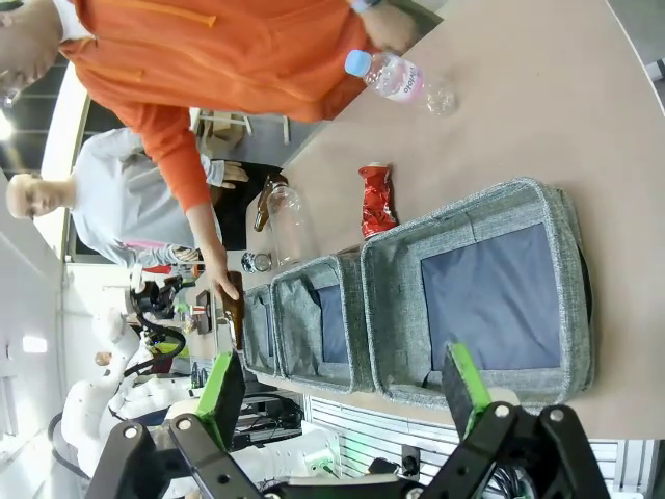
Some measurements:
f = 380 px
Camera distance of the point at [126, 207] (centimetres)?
Around 106 centimetres.
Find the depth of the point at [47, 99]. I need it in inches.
Close to 171 inches.
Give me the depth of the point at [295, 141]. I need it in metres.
About 3.19 metres from the camera.
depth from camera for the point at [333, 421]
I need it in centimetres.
Roughly 103 centimetres from the viewpoint.
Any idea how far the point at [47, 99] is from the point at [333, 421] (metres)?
It's about 6.38 metres.
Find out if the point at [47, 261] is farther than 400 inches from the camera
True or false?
false
